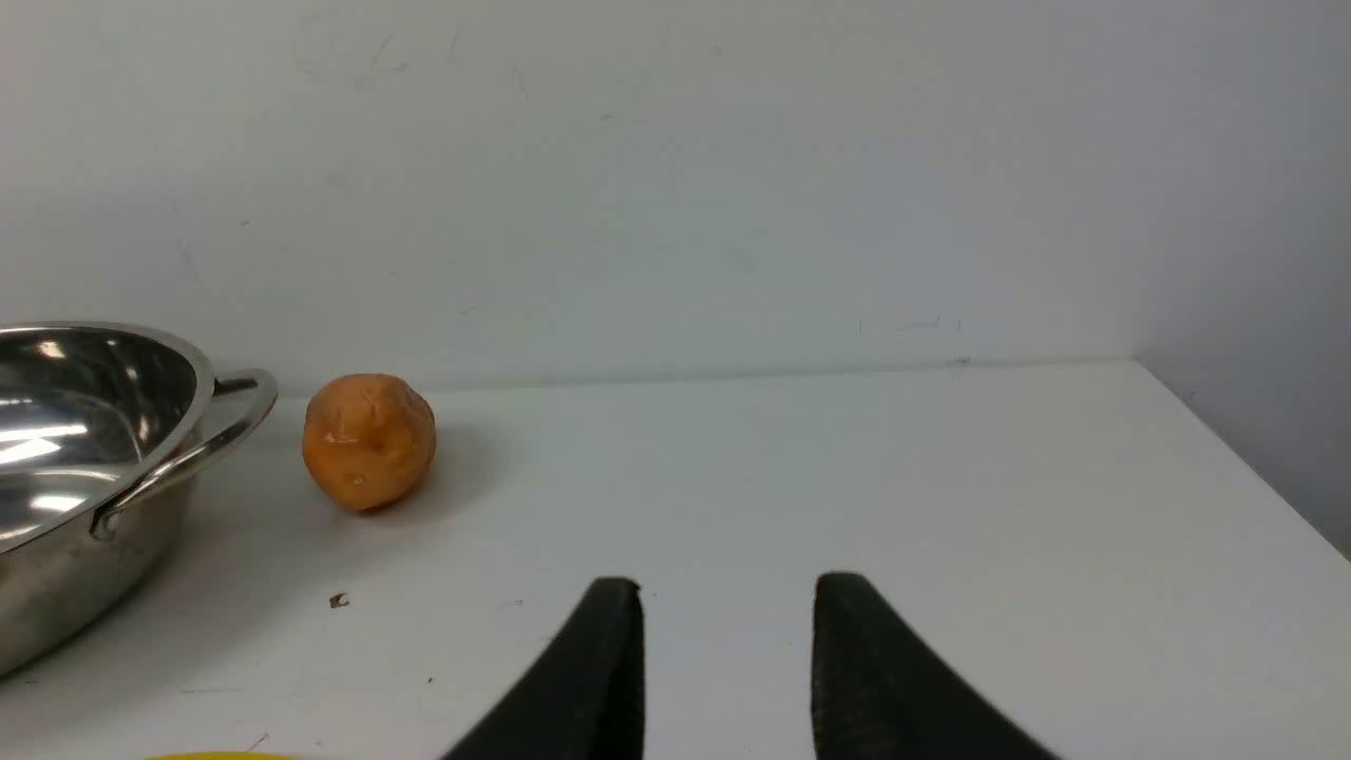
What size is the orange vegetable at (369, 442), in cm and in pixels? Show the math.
Actual size: about 6.6 cm
Opposite edges: (369, 374), (369, 509)
Size in the image = 509 - 374 = 135 px
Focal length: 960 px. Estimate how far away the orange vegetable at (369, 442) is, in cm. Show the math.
Depth = focal length * actual size / size in the image = 960 * 6.6 / 135 = 46.9 cm
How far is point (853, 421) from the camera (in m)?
0.55
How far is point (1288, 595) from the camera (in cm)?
40.7
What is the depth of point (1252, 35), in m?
0.50
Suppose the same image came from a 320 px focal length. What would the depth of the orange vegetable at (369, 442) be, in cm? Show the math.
Depth = focal length * actual size / size in the image = 320 * 6.6 / 135 = 15.6 cm
